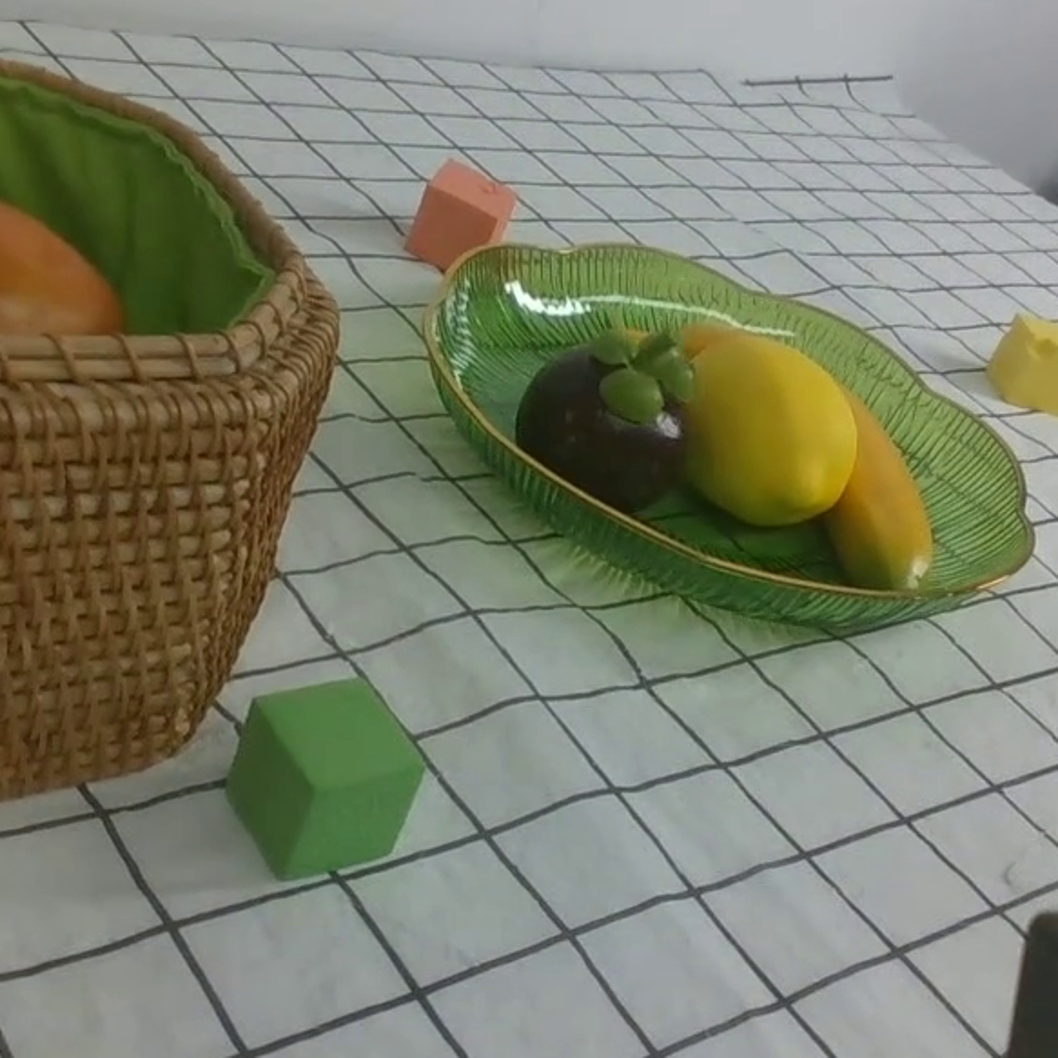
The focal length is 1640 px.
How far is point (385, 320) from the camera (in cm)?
70.9
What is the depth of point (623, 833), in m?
0.489
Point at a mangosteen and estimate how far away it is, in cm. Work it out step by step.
Pixel: (597, 425)
Edges: (518, 411), (683, 426)
Span in pixels = √((683 − 518)² + (426 − 411)²) = 166 px
True span ≈ 6.1 cm
Depth = focal length × true span ÷ span in pixels = 1640 × 6.1 ÷ 166 = 60.3 cm
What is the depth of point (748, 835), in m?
0.508
